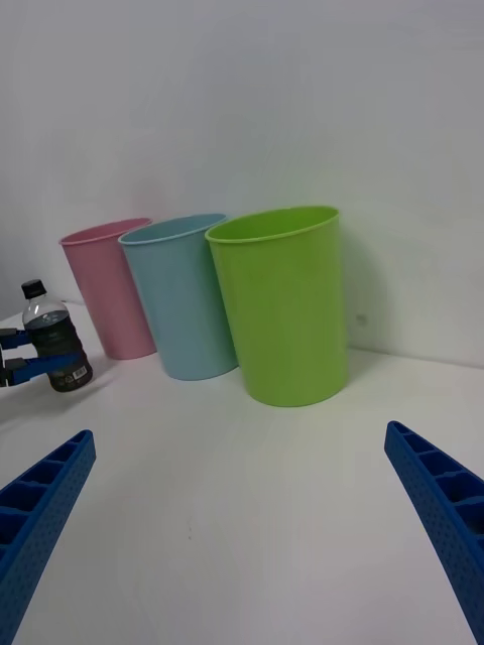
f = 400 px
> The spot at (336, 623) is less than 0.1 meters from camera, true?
no
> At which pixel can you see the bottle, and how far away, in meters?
(54, 337), 0.602 meters
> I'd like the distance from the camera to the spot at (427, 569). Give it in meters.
0.299 meters
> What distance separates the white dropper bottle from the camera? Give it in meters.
no white dropper bottle visible
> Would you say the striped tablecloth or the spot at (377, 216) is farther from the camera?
no striped tablecloth in view
